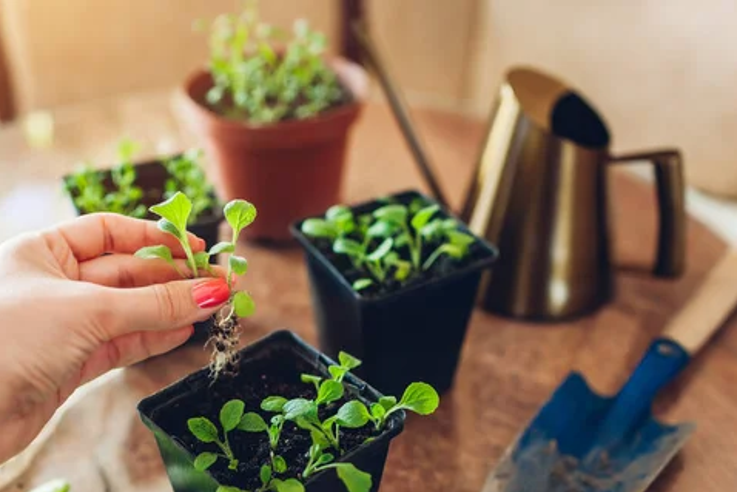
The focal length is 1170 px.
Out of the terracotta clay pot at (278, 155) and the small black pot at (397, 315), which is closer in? the small black pot
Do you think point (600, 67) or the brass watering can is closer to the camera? the brass watering can
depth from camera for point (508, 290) 30.2 in
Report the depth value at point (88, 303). 21.7 in
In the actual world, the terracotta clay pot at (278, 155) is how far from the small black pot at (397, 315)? 7.4 in
